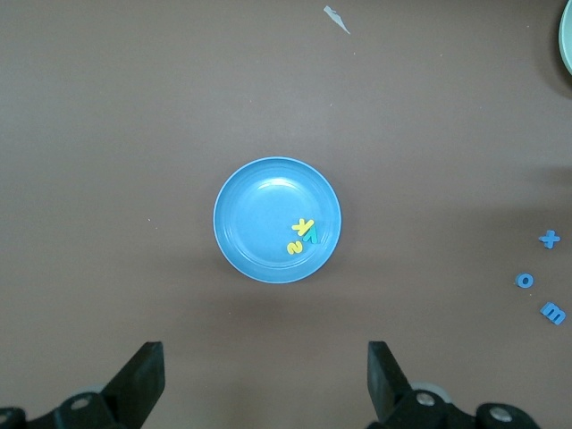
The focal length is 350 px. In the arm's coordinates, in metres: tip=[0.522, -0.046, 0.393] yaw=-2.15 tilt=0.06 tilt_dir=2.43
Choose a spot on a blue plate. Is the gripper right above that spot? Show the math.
Blue plate: pixel (269, 203)
Spot straight below the gripper: (284, 222)
Error right in the image ≈ -0.023 m
Error up in the image ≈ 0.030 m
Image right, in the arm's axes = (cos(yaw), sin(yaw)) = (cos(-2.15), sin(-2.15)) = (-0.547, -0.837)
Image up, in the arm's axes = (-sin(yaw), cos(yaw)) = (0.837, -0.547)
Move = error right × image right + error up × image up = -0.023 × (-0.547, -0.837) + 0.030 × (0.837, -0.547) = (0.038, 0.003) m
New position = tip + move = (0.522, -0.046) + (0.038, 0.003) = (0.560, -0.043) m
Distance to move = √(0.038² + 0.003²) = 0.038 m
Lined up (within 0.02 m)? 0.038 ≥ 0.02, so no
